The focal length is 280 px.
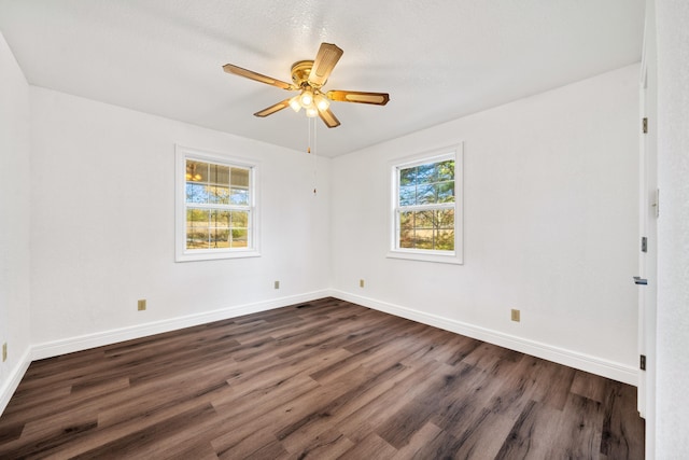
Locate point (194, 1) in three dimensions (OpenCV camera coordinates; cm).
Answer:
(-84, -127, 156)

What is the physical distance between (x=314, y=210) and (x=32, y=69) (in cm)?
325

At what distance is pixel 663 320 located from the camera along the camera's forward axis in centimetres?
71

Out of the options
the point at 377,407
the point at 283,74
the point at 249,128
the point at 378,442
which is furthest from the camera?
the point at 249,128

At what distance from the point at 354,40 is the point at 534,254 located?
2.36 m

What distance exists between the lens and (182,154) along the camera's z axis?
3.31m

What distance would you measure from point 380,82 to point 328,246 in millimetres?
2909

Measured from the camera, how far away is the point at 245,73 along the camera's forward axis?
1.76m

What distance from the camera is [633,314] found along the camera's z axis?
2.11 m

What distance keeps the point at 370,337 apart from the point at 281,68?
2669 mm

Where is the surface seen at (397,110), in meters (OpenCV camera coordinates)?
(0.56, -1.25, 2.92)

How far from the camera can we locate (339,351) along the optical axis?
2.67 meters

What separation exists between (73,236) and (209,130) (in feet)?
5.85

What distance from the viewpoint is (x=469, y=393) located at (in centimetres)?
201

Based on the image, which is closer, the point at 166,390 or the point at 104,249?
the point at 166,390

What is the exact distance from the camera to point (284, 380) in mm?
2174

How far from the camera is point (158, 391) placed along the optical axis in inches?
79.8

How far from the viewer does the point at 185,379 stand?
219 centimetres

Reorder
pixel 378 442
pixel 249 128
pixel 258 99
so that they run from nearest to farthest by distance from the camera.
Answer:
1. pixel 378 442
2. pixel 258 99
3. pixel 249 128

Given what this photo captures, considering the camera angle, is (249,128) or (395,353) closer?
(395,353)

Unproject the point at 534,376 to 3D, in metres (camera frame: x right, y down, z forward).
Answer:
(1.52, 1.17, 2.23)

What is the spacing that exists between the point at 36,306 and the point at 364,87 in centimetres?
350

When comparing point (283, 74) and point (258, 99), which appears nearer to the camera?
point (283, 74)
